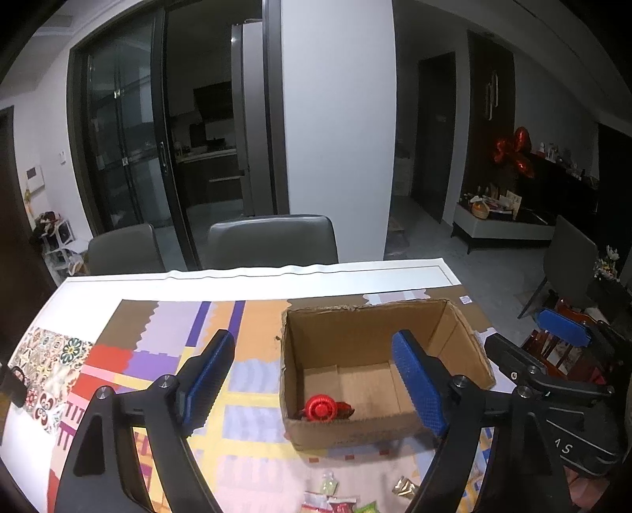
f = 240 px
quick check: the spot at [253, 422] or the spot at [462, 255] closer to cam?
The spot at [253, 422].
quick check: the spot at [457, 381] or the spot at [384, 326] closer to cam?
The spot at [457, 381].
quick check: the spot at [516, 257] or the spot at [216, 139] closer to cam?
The spot at [516, 257].
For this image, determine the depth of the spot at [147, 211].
139 cm.
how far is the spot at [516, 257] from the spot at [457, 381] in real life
289 cm.
